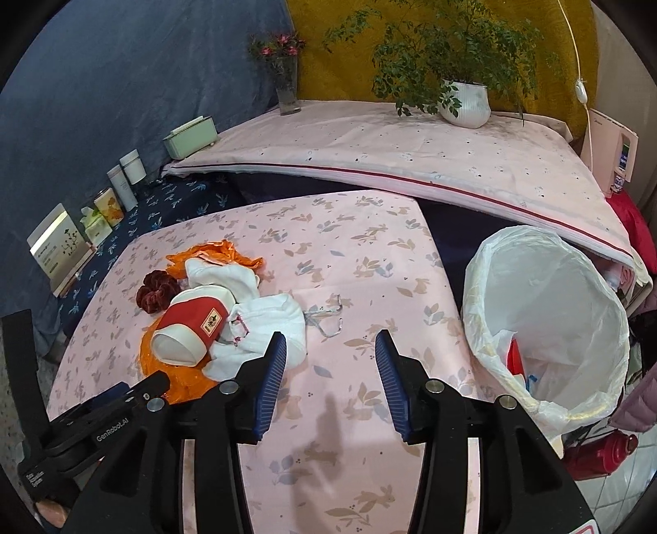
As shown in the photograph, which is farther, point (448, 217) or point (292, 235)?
point (448, 217)

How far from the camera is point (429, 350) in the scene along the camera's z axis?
0.213 metres

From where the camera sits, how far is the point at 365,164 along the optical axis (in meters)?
0.418

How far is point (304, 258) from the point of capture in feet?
1.082

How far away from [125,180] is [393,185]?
953 mm

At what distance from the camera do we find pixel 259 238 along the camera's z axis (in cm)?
37.8

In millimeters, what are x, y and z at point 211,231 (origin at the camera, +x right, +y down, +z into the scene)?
(-213, -81, 419)

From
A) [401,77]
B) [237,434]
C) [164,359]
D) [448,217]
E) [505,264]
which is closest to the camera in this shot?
[237,434]

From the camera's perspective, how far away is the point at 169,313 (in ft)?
0.747

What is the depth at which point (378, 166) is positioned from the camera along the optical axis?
15.97 inches

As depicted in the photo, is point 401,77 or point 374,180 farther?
point 401,77

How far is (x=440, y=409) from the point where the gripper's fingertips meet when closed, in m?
0.072

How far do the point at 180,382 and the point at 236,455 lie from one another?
0.204m

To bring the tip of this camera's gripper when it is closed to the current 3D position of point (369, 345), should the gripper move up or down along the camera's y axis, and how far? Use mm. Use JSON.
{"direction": "down", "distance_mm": 28}

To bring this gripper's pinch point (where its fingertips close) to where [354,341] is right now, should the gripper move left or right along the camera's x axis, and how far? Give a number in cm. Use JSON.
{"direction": "right", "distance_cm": 2.2}

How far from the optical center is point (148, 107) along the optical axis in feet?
2.056

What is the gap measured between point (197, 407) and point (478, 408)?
9.2 centimetres

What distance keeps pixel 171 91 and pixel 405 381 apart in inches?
46.18

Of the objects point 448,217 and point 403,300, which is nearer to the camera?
point 403,300

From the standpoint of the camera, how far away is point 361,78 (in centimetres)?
84.1

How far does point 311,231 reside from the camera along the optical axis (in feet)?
1.205

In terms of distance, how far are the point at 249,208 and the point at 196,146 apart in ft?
1.903

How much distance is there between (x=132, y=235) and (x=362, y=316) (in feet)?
2.346

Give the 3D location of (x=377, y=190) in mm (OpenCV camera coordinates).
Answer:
(83, -150, 427)

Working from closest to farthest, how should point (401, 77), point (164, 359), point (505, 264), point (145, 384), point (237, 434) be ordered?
point (237, 434), point (145, 384), point (164, 359), point (505, 264), point (401, 77)

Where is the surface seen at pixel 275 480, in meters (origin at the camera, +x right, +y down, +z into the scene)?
(-0.044, 0.167, 0.154)

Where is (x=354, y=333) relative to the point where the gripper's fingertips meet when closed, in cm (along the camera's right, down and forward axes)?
(2.3, 1.9, 11.3)
